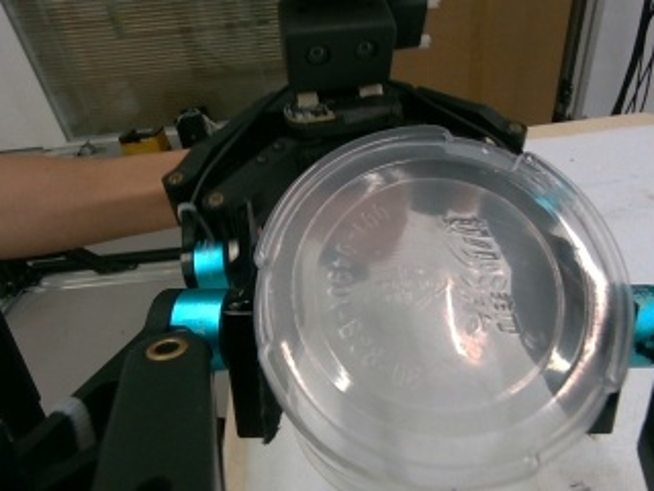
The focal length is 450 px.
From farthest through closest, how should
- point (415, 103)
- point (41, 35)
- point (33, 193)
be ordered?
point (41, 35), point (33, 193), point (415, 103)

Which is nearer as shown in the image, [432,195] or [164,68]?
[432,195]

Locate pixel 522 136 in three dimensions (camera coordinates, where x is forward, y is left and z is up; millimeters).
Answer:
(162, -74, 41)

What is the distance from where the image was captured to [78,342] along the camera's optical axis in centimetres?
142.4

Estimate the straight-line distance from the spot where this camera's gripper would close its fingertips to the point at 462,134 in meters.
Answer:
0.085

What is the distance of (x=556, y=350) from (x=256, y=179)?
112 millimetres

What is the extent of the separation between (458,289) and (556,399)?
2.4 centimetres

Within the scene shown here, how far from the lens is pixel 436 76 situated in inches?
67.46

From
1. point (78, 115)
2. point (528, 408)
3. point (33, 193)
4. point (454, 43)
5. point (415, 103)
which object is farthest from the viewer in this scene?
point (78, 115)

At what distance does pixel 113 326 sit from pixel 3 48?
142.6cm

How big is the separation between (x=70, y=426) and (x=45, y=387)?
1.478m

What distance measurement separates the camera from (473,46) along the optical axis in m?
1.663

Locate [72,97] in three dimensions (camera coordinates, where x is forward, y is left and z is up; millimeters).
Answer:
(2160, 1181, 693)

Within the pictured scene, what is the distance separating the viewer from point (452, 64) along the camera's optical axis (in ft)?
5.554

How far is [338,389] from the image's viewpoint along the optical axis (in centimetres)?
7.6

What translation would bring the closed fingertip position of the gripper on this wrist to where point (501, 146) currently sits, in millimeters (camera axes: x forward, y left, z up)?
(50, -48, 43)

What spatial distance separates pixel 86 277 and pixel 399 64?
1418 millimetres

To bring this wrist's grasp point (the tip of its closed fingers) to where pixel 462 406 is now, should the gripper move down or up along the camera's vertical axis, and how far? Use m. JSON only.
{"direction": "down", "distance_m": 0.021}

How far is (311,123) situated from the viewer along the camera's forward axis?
6.94 inches

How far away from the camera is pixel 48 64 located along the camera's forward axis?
2065 mm

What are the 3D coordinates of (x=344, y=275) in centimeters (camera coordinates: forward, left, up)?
(8.2, -0.3, -0.5)

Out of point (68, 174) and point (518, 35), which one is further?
point (518, 35)

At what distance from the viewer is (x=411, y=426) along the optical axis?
0.243 ft

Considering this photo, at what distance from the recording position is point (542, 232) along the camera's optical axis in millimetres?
82

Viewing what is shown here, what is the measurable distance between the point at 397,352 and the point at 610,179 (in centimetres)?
47.3

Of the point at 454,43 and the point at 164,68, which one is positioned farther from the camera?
the point at 164,68

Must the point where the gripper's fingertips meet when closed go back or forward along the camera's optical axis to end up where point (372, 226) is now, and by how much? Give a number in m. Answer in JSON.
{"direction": "back", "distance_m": 0.027}
